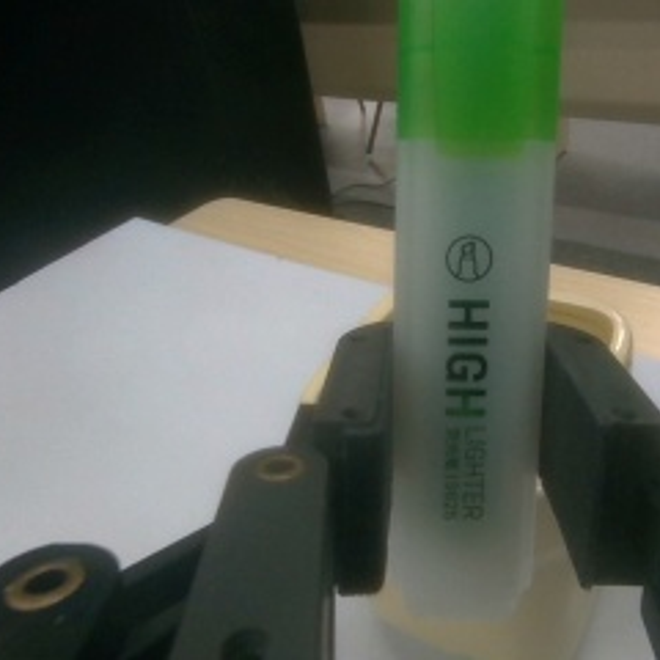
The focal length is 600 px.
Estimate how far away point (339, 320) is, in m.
0.395
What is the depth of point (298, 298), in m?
0.420
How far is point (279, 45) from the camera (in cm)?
118.4
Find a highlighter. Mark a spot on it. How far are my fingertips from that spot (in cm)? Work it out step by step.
Where the fingertips would meet: pixel (458, 364), depth: about 11.2 cm
Highlighter: pixel (479, 45), depth: about 7.8 cm
Ahead = object depth - fingertip depth = 7.8 - 11.2 = -3.4 cm
Right of the fingertips: about 0.0 cm
Down from the fingertips: about -4.4 cm
Straight-line distance = sqrt(ahead^2 + right^2 + down^2) = sqrt((-3.4)^2 + 0.0^2 + (-4.4)^2) = 5.6 cm
